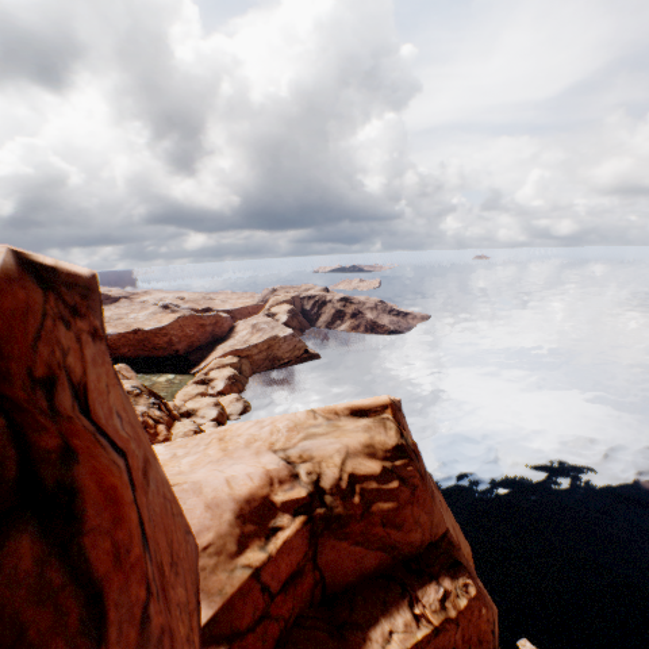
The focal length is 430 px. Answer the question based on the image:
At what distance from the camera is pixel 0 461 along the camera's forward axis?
2.97 m

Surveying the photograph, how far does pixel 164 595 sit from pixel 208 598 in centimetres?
866

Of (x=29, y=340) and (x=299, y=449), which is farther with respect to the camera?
(x=299, y=449)

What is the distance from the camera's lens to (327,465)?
1729 cm

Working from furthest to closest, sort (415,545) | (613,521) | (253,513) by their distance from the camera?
1. (613,521)
2. (415,545)
3. (253,513)

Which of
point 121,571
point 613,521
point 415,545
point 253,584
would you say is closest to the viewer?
point 121,571

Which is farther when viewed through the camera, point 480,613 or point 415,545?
point 415,545

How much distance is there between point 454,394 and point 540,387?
15.4 meters

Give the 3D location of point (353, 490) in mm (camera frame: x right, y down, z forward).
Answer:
(1185, 6647, 16656)

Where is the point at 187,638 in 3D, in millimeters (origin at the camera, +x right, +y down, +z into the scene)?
(-2039, 4730, 6320)

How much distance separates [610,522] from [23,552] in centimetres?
4940

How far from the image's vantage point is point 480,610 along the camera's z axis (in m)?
14.8

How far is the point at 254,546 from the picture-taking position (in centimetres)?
1334

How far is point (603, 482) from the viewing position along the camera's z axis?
145 ft

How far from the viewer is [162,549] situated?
622 cm

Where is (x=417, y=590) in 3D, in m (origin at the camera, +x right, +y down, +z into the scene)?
(3.43, 9.87, 14.98)

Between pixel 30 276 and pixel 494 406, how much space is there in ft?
230

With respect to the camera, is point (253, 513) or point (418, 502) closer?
point (253, 513)

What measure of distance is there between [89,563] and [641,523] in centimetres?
5016

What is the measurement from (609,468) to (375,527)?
147 ft

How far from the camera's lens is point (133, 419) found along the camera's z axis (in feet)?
23.6

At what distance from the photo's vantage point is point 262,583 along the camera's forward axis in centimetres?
1273

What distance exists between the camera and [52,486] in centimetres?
321
